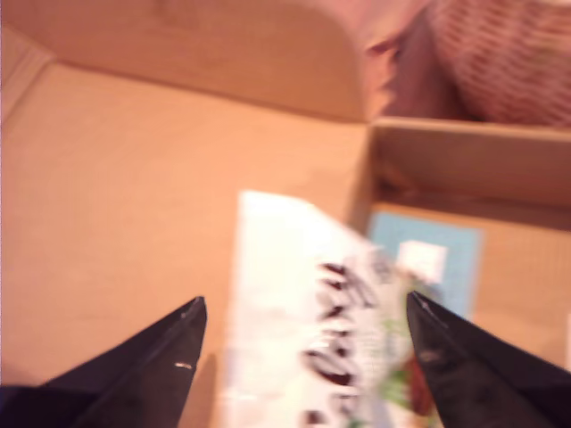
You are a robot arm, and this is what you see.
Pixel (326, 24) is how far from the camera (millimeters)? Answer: 168 mm
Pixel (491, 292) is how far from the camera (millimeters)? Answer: 223 mm
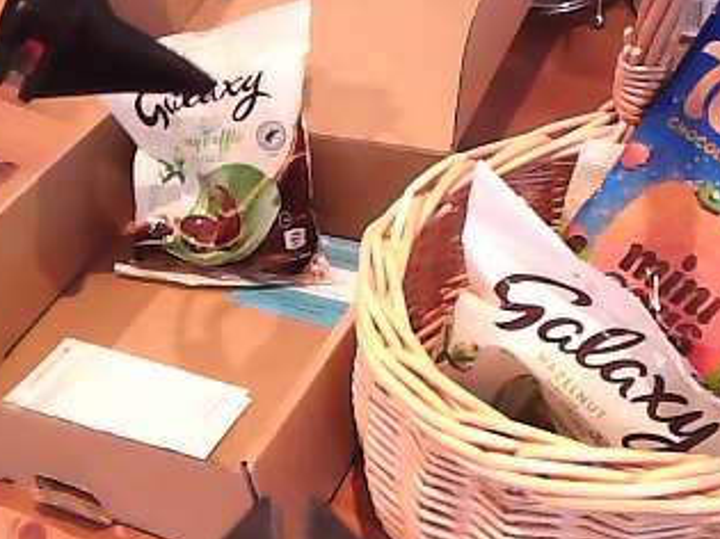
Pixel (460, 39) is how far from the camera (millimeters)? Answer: 529 mm
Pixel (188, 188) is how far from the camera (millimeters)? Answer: 505 mm
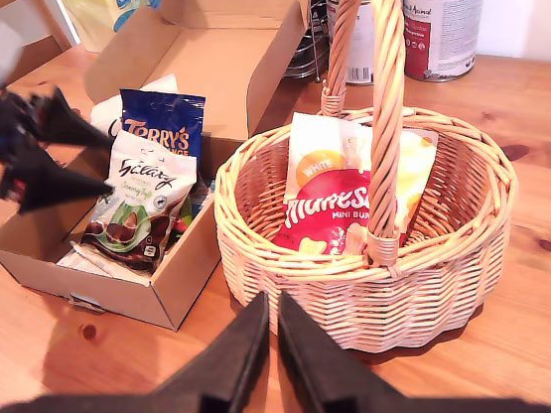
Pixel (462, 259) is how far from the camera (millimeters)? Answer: 275 mm
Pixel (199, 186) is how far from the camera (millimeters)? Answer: 511 mm
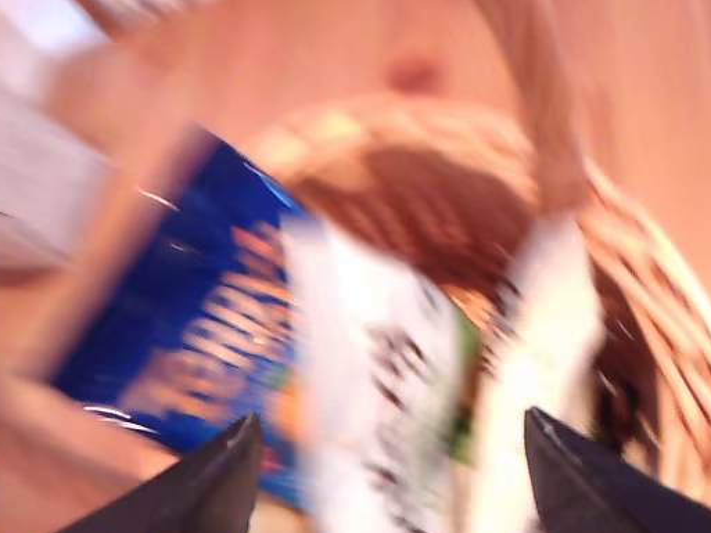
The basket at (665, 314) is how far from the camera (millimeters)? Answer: 165 mm
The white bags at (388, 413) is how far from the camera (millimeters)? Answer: 146 mm
